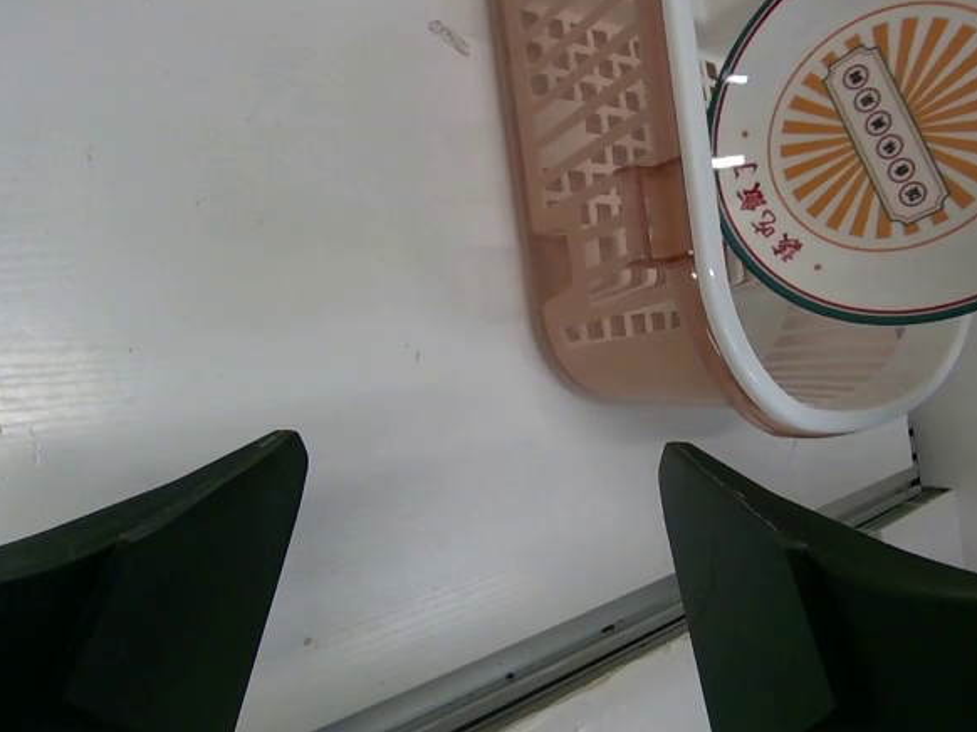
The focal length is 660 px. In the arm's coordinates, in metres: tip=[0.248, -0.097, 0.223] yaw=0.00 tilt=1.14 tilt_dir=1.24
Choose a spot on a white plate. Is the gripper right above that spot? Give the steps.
White plate: pixel (877, 108)
Going straight down, the gripper lands at: (238, 460)
Gap right in the image ≈ 0.254 m
Gap up in the image ≈ 0.183 m
Image right, in the arm's axes = (cos(yaw), sin(yaw)) = (cos(0.00), sin(0.00)) = (1.000, 0.000)
Image up, in the arm's axes = (-sin(yaw), cos(yaw)) = (0.000, 1.000)
Move = gap right · image right + gap up · image up = 0.254 · (1.000, 0.000) + 0.183 · (0.000, 1.000) = (0.254, 0.183) m
New position = tip + move = (0.248, -0.097) + (0.254, 0.183) = (0.502, 0.086) m
Distance to move = √(0.254² + 0.183²) = 0.313 m
Lined up (within 0.02 m)? 0.313 ≥ 0.02, so no
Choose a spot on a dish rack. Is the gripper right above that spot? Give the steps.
Dish rack: pixel (645, 311)
Going straight down, the gripper lands at: (238, 460)
Gap right in the image ≈ 0.162 m
Gap up in the image ≈ 0.077 m
Image right, in the arm's axes = (cos(yaw), sin(yaw)) = (cos(0.00), sin(0.00)) = (1.000, 0.000)
Image up, in the arm's axes = (-sin(yaw), cos(yaw)) = (0.000, 1.000)
Move = gap right · image right + gap up · image up = 0.162 · (1.000, 0.000) + 0.077 · (0.000, 1.000) = (0.162, 0.077) m
New position = tip + move = (0.248, -0.097) + (0.162, 0.077) = (0.410, -0.020) m
Distance to move = √(0.162² + 0.077²) = 0.179 m
Lined up (within 0.02 m)? 0.179 ≥ 0.02, so no
